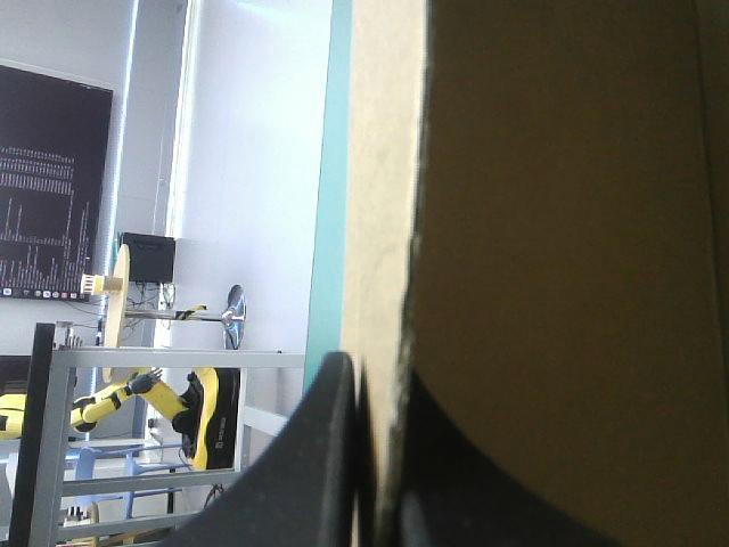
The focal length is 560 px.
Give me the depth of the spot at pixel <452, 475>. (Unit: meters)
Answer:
Maybe 0.072m.
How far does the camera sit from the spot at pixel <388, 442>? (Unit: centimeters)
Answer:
Roughly 7.7cm from the viewpoint.
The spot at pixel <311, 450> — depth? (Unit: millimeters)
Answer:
Maybe 80mm.
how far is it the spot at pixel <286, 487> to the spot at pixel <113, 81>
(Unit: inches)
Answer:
Looks like 176.0in.
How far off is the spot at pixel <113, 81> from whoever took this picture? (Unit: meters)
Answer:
Around 4.016m.
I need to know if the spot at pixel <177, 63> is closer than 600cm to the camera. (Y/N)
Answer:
Y
